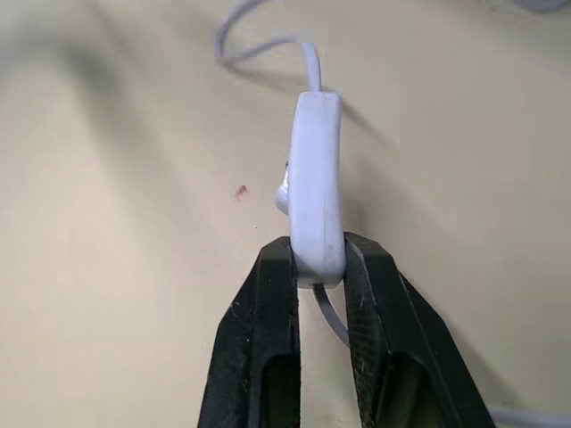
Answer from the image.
[request] What's the z-distance of the switch located at <314, 184> from the camera? (in centimeters) Format: JSON
[reply] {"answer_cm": 9.3}
[request] At what distance from the camera does point <397, 349> appear? (in centimeters) Format: JSON
[reply] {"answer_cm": 6.0}
[request] Give an estimate of the distance between point <242, 299> and the switch located at <314, 184>. (in centimeters) Format: JSON
[reply] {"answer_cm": 3.7}
[request] Where along the depth axis is point <384, 312>, counting from the camera? (in centimeters) Format: JSON
[reply] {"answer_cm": 6.6}
[request] Estimate how far from the lens point <242, 299> is. (in centimeters) Format: JSON
[reply] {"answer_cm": 7.2}
[request] Estimate how far point <366, 349> lies from point <373, 414> in the physical scene. (in centimeters) Format: JSON
[reply] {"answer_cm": 1.2}
